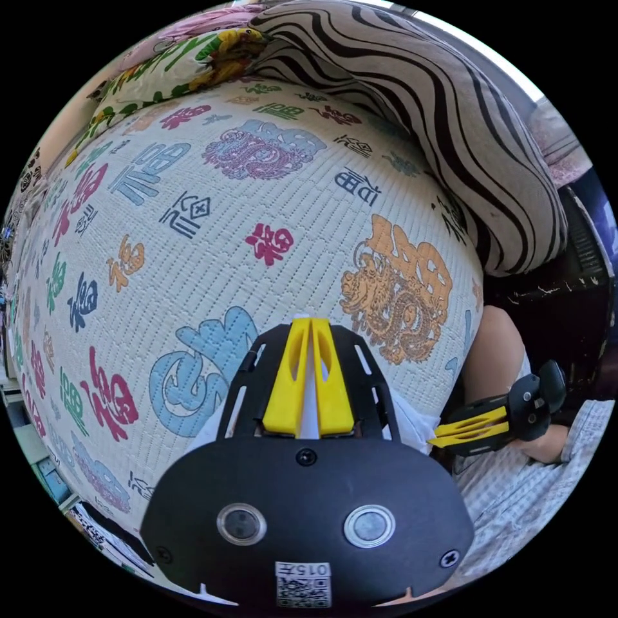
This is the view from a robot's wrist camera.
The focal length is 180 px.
Input: what depth is pixel [234, 210] at
Output: 17.1cm
Input: What is the distance between pixel [280, 228] and pixel [178, 206], measured point to point?
Output: 13.2cm
Input: What's the distance from my viewpoint to pixel [280, 228]?
Output: 18.0cm
Input: How far does the camera sit from pixel [244, 193]?
Output: 17.6cm
Input: Estimate the distance from the camera to pixel [370, 429].
Output: 5.8cm
Input: camera to pixel [250, 405] distance pls
Output: 6.6cm
Input: How far is pixel [295, 155] from where the picture was taken?
Output: 20.2cm
